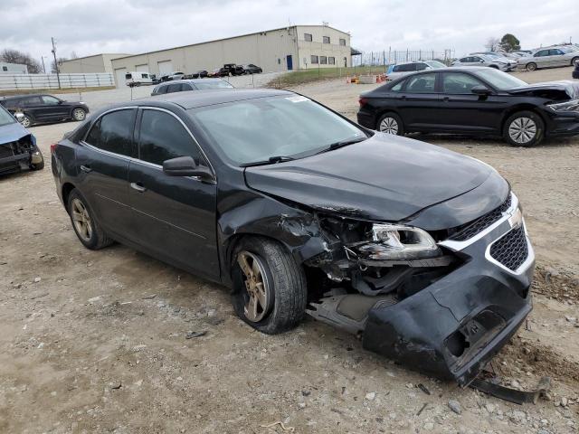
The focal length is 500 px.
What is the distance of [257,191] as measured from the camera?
129 inches

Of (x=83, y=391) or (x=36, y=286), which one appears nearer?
(x=83, y=391)

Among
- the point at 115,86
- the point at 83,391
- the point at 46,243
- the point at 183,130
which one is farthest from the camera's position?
the point at 115,86

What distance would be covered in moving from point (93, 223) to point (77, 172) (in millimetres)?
557

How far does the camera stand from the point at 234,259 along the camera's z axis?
3.51 metres

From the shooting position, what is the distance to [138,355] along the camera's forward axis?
11.2 ft

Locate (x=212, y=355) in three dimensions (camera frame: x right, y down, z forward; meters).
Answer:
(-0.52, 0.93, 3.32)

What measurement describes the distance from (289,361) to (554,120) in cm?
772

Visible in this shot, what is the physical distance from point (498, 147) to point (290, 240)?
7500 mm

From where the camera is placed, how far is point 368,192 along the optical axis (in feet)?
9.66

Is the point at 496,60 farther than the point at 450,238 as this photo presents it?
Yes

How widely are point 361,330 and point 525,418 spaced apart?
928mm

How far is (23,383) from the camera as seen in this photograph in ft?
10.5

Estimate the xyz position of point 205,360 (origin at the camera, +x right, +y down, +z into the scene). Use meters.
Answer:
(-0.55, 0.95, 3.28)

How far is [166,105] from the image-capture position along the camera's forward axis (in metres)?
4.10

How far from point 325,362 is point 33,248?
4256mm

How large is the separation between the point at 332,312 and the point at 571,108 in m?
7.76

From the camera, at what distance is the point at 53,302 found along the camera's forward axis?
172 inches

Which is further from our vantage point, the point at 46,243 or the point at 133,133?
the point at 46,243

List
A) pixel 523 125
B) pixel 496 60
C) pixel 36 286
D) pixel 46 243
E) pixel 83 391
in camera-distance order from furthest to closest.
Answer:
pixel 496 60 → pixel 523 125 → pixel 46 243 → pixel 36 286 → pixel 83 391

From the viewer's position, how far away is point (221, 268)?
3.64m

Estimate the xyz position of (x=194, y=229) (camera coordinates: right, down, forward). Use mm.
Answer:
(-717, 92, 3730)

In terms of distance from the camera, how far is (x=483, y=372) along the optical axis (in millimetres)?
2896
